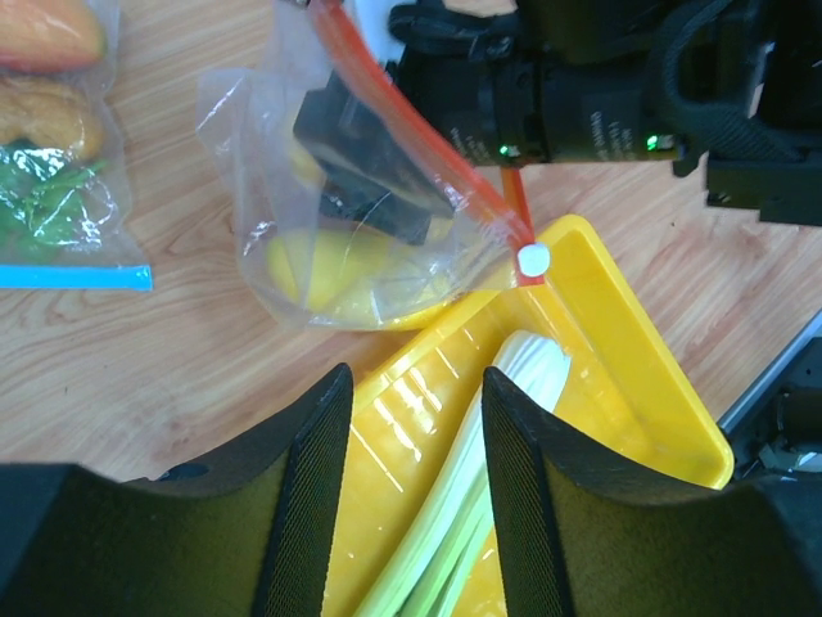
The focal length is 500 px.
> If I nudge the blue zip strip at <16, 277> horizontally to decrease its separation from the gripper, does it move right or left?
right
> Is the claim 'the yellow tray at <629, 395> is not on the left side of the photo' correct?
yes
